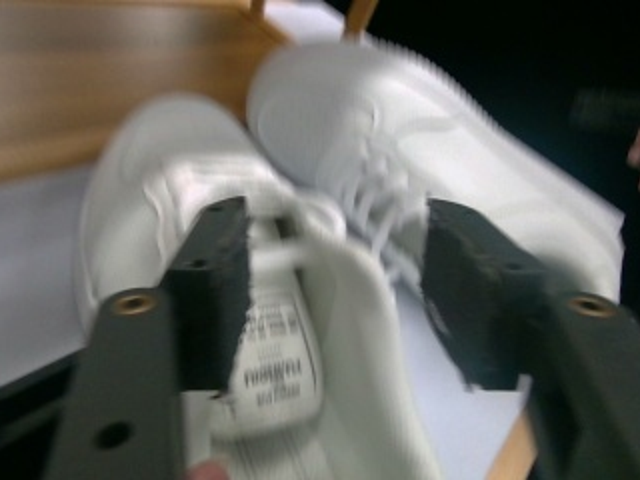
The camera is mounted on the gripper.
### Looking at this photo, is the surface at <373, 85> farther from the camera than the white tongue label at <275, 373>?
Yes.

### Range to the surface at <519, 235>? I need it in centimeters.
The distance between the lens and the surface at <519, 235> is 23.6 cm.

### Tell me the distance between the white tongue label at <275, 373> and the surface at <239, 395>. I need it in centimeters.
The 3D distance between the white tongue label at <275, 373> and the surface at <239, 395> comes to 1.4 cm.

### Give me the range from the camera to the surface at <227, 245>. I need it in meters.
The surface at <227, 245> lies at roughly 0.087 m from the camera.

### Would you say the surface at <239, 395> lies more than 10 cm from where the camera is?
Yes.

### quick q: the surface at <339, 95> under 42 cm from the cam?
Yes.

